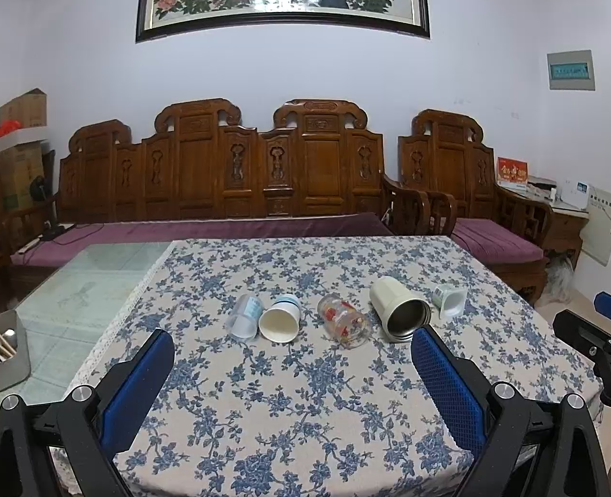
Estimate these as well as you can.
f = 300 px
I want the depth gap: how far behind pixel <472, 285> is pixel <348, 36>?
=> 0.69 m
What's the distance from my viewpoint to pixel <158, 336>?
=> 0.10 m
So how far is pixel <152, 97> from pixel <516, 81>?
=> 2.46 m
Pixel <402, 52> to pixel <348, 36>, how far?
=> 0.34 m
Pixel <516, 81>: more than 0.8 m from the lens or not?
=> yes
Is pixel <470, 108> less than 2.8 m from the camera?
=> yes
